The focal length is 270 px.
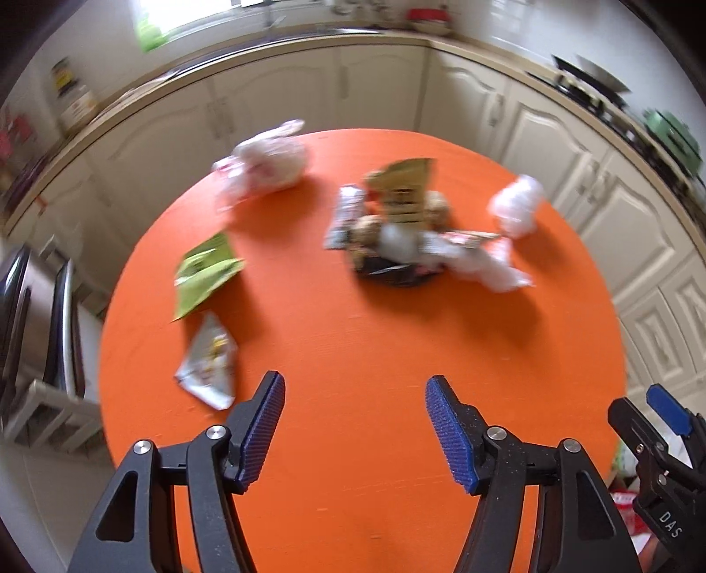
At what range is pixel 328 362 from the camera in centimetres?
20.3

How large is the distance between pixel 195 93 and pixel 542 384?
103.2 centimetres

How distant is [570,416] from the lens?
17.8cm

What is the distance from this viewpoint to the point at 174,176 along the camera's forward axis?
29.11 inches

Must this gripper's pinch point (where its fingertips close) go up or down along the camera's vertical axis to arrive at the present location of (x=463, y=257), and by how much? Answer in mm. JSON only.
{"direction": "up", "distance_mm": 74}

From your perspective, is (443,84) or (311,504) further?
(443,84)

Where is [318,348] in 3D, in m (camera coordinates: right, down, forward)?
(-0.026, 0.030, 0.207)

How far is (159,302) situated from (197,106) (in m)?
0.79

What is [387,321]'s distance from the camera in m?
0.22

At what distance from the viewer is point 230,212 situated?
276 mm

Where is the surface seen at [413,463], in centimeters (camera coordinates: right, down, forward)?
(4.1, 10.7, 16.9)

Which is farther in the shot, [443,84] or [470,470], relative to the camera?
[443,84]

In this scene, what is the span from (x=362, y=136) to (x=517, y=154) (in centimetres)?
87.9

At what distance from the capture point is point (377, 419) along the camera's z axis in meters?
0.18

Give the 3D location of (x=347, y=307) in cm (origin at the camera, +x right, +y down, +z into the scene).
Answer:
(-0.5, -0.1, 22.3)

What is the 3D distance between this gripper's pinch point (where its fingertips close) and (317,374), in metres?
0.07

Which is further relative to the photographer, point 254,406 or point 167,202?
point 167,202

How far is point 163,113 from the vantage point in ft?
1.77

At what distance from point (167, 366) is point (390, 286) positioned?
0.20 m

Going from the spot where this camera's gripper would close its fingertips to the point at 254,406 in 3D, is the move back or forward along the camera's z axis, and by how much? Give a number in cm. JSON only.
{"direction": "back", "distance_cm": 4.1}

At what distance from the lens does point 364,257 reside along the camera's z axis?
22.1 cm

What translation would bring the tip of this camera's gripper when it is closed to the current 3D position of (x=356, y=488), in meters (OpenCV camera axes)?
(0.002, 0.087, 0.031)

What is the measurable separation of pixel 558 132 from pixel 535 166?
0.19 metres

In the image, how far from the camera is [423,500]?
0.16m

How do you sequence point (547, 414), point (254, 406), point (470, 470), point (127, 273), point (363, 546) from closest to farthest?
point (470, 470) < point (254, 406) < point (363, 546) < point (547, 414) < point (127, 273)

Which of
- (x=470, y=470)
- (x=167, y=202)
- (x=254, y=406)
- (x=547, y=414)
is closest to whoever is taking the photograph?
(x=470, y=470)

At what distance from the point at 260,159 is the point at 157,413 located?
259 millimetres
